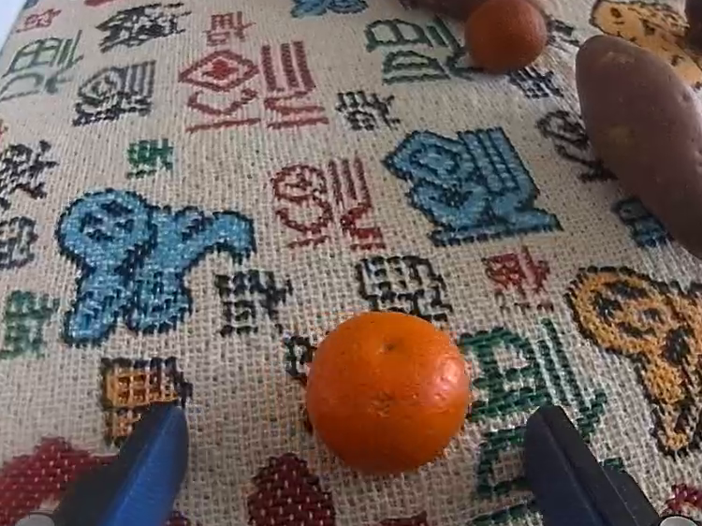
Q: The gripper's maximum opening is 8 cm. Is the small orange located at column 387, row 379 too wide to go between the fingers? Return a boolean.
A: false
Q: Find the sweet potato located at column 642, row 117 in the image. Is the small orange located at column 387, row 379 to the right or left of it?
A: left
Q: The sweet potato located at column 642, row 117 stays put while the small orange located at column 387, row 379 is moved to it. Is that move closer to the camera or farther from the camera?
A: farther
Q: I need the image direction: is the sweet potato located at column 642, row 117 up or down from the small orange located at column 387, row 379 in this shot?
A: up
